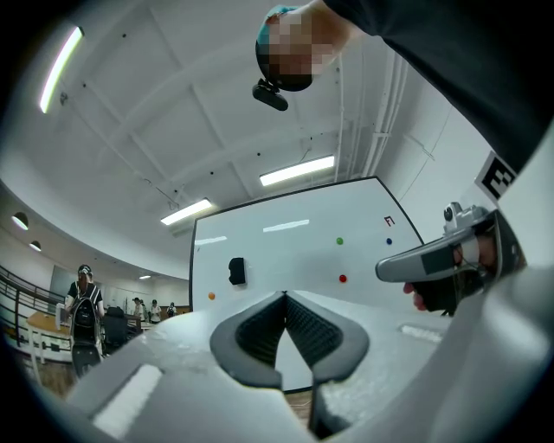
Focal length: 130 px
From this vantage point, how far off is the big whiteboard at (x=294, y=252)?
21.4 in.
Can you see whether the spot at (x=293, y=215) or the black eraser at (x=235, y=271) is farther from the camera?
The spot at (x=293, y=215).
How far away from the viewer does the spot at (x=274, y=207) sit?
26.9 in.
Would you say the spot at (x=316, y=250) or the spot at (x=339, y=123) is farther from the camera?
The spot at (x=339, y=123).
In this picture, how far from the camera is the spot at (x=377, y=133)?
58.4 in.
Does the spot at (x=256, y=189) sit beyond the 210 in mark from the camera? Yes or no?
No.
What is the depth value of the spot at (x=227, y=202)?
134.5 in.
